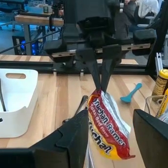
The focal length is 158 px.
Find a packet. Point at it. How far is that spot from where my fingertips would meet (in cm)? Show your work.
Where the fingertips would meet: pixel (113, 116), depth ≈ 11.0 cm
Packet: pixel (107, 122), depth ≈ 21.8 cm
Ahead = object depth - fingertip depth = 21.8 - 11.0 = 10.8 cm
Right of the fingertips ≈ 0.2 cm
Down from the fingertips ≈ 2.7 cm
Straight-line distance = √(ahead² + right² + down²) = √(10.8² + 0.2² + 2.7²) = 11.1 cm
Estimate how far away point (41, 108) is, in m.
0.45
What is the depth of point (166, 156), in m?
0.07
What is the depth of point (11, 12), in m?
3.74
